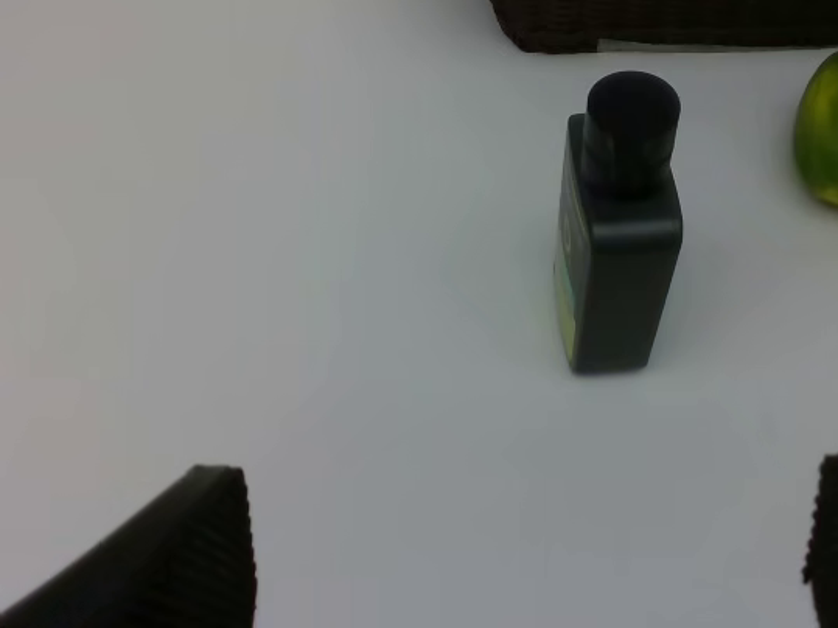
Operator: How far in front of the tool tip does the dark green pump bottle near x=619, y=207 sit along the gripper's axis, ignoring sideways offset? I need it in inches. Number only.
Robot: 8.4
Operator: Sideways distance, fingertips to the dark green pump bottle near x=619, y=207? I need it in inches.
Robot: right: 1.5
